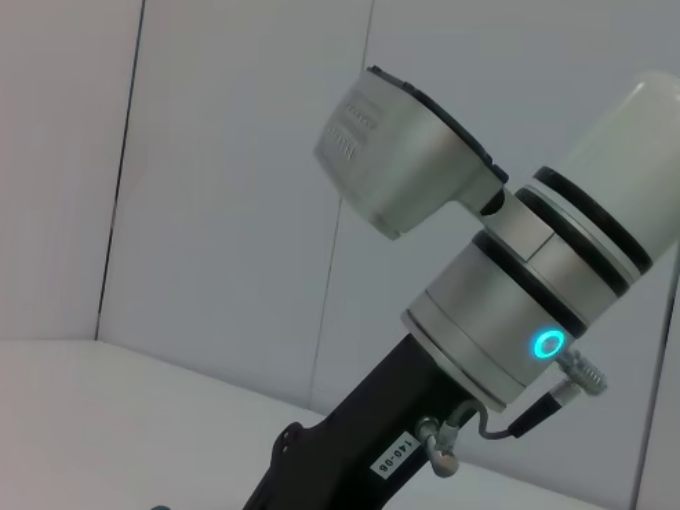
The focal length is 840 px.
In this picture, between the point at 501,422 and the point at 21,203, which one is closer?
the point at 501,422

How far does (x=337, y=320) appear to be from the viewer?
99.1 centimetres

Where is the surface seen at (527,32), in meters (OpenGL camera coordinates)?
(0.193, 0.230, -0.881)

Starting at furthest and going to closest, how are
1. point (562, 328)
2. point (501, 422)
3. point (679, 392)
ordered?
point (501, 422) → point (679, 392) → point (562, 328)

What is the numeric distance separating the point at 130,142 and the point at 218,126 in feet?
0.56

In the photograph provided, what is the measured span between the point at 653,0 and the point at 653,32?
3.1 centimetres

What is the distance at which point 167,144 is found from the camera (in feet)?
3.88

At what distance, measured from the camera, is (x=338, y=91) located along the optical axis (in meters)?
1.02

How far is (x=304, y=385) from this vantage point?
39.84 inches

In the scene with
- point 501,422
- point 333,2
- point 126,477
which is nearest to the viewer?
point 126,477

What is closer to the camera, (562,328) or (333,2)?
(562,328)

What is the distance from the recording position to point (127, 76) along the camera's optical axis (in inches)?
48.09

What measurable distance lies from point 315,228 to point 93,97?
1.301ft

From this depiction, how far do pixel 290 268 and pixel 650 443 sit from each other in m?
0.47

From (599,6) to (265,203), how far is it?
0.46 meters

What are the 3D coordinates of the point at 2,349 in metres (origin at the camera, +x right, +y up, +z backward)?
(-0.426, -0.120, -1.063)

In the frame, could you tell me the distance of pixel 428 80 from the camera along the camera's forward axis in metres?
0.95

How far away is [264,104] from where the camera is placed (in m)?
1.09

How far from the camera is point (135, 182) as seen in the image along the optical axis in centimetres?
121.3

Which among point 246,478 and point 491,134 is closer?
point 246,478

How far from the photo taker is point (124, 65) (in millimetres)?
1214

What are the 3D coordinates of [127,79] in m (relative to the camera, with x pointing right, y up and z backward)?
(-0.305, 0.253, -1.222)

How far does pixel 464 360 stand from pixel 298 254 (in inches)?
26.45
